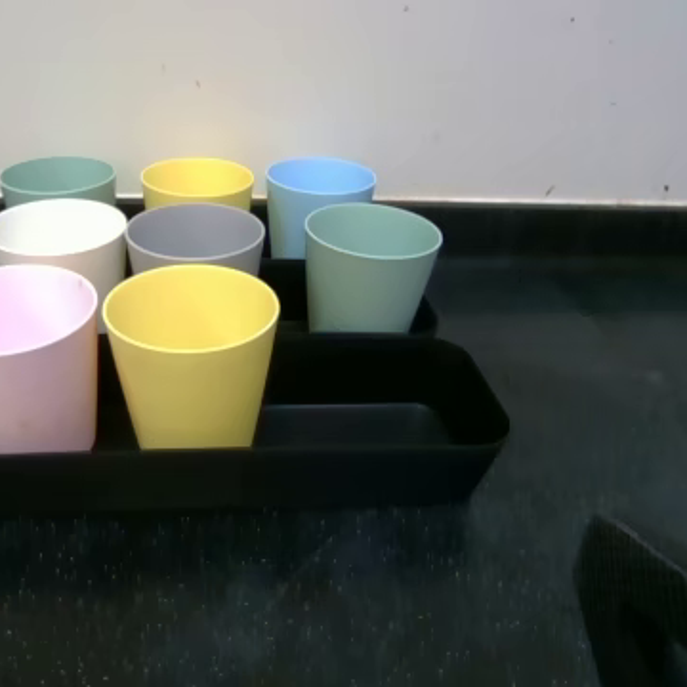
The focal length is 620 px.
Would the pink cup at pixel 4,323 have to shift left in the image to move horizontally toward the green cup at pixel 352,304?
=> no
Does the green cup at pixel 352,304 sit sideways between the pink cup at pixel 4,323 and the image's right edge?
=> yes
